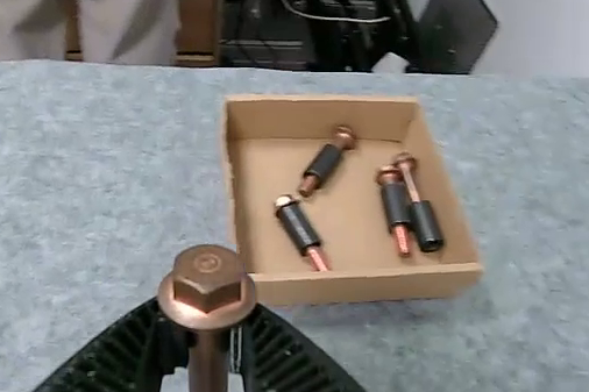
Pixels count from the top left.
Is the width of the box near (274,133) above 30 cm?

no

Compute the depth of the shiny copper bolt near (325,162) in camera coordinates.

approx. 38.8 cm

